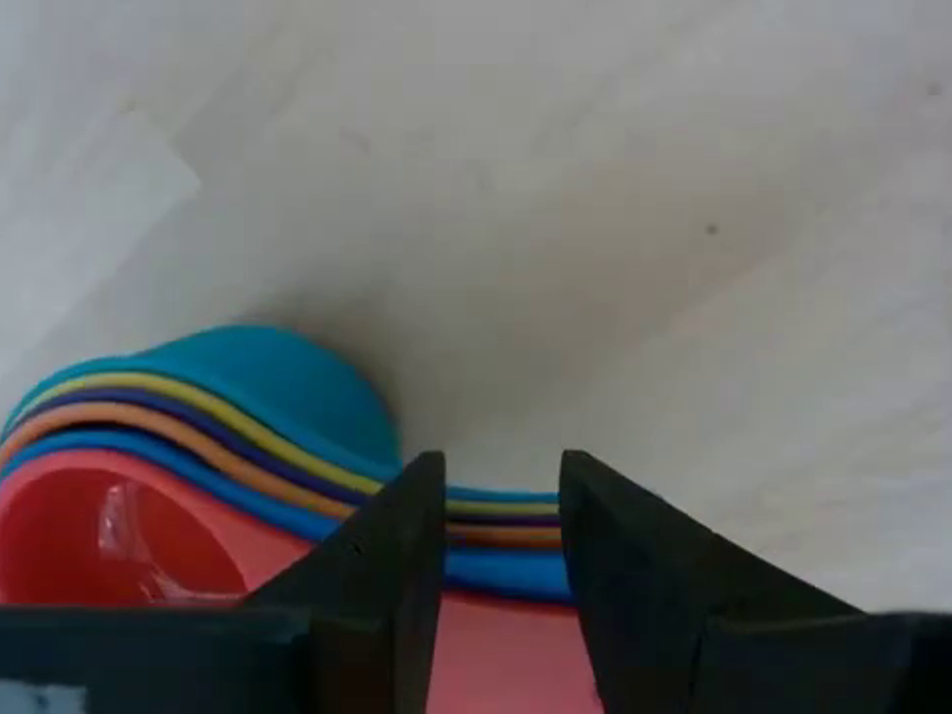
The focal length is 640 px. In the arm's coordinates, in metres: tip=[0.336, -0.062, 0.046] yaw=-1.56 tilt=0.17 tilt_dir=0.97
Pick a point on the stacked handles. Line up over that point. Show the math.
Stacked handles: pixel (498, 526)
Where the gripper would land: (511, 386)
Offset right in the picture ≈ 0.000 m
Offset up in the picture ≈ -0.007 m
Picture right, in the arm's axes = (cos(yaw), sin(yaw)) = (cos(-1.56), sin(-1.56)) = (0.011, -1.000)
Picture up, in the arm's axes = (-sin(yaw), cos(yaw)) = (1.000, 0.011)
Move = offset right * picture right + offset up * picture up = 0.000 * (0.011, -1.000) + (-0.007) * (1.000, 0.011) = (-0.007, 0.000) m
Target = tip + move = (0.336, -0.062) + (-0.007, 0.000) = (0.329, -0.062) m
Distance to move = sqrt((-0.007)^2 + 0.000^2) = 0.007 m
Lined up to begin with (within 0.02 m)? 0.007 < 0.02, so yes
